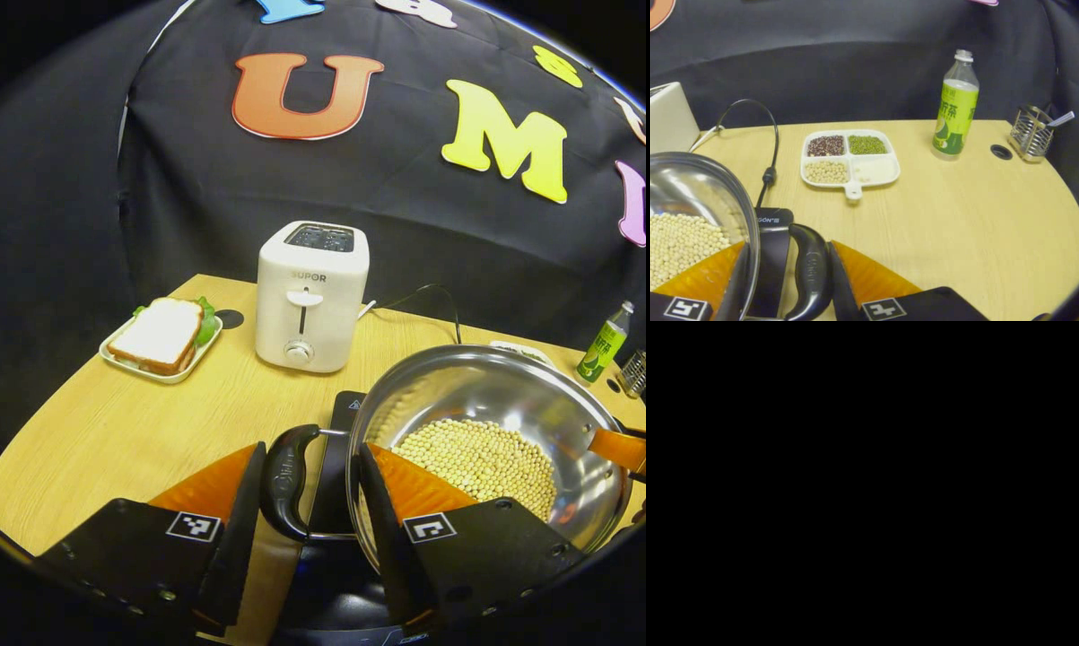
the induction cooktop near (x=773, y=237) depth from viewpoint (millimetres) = 194
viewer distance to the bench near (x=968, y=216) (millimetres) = 301
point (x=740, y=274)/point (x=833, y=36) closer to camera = point (x=740, y=274)
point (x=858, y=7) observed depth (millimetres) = 459
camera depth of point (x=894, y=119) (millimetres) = 663
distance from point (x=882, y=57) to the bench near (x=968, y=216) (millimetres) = 466
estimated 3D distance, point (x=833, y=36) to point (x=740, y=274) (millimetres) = 581
